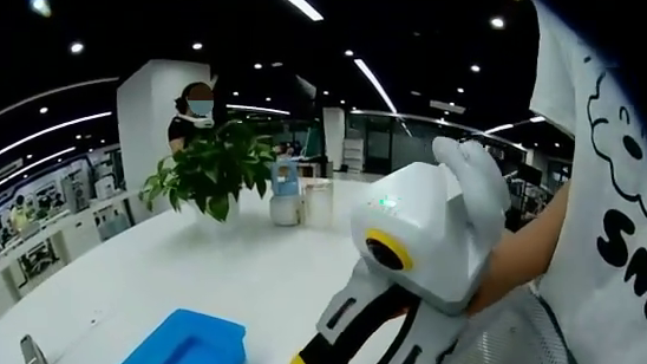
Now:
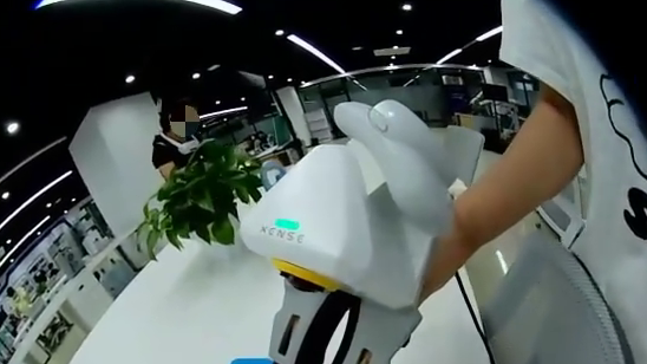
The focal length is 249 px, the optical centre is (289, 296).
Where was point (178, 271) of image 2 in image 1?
[168, 232]
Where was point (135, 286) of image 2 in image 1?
[125, 235]
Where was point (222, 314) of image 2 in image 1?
[190, 277]
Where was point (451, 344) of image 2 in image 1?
out of view
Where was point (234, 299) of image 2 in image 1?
[206, 268]
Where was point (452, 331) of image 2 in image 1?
hidden
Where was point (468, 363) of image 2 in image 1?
out of view
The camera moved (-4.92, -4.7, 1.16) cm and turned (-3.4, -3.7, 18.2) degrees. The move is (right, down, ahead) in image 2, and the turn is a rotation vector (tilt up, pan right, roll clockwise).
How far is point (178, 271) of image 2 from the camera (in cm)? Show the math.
In image 1: (168, 232)
Lens distortion: too large to triangulate
Depth by eye ≈ 80.6 cm
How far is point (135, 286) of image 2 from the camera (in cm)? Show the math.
In image 1: (125, 235)
Lens distortion: too large to triangulate
Depth by eye ≈ 88.0 cm
